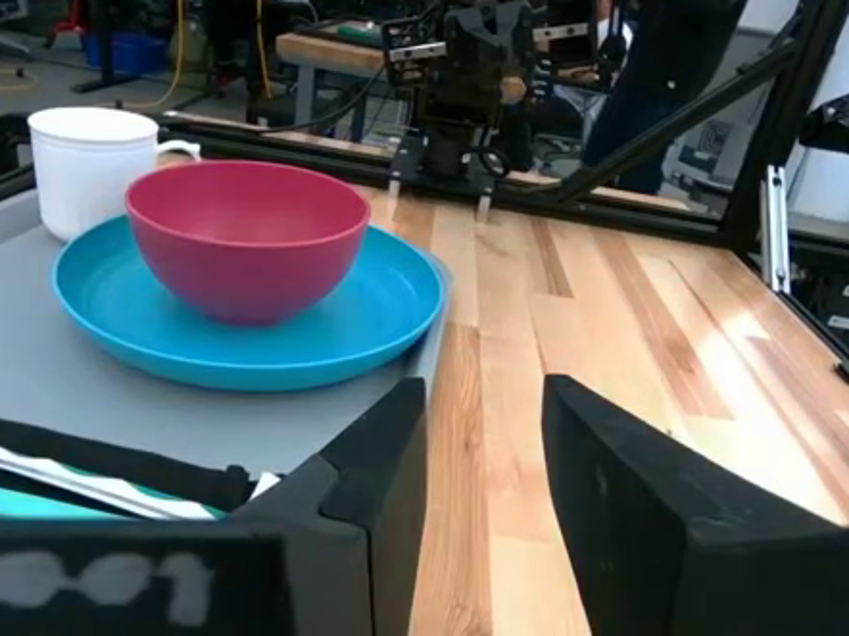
can u tell if the white cup is left or right of gripper
Answer in JSON. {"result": "left"}
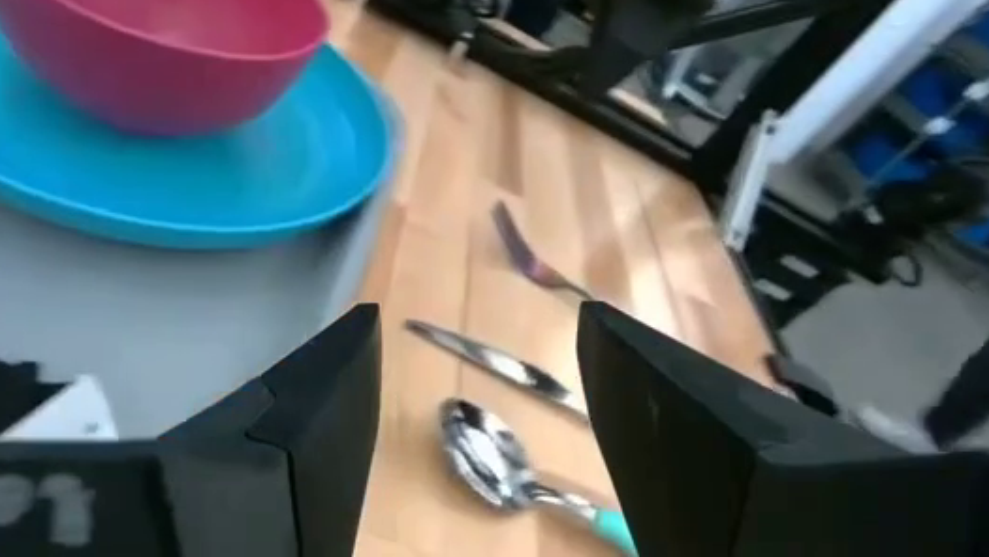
can u tell if the knife at (512, 369) is left or right of gripper
Answer in JSON. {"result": "right"}
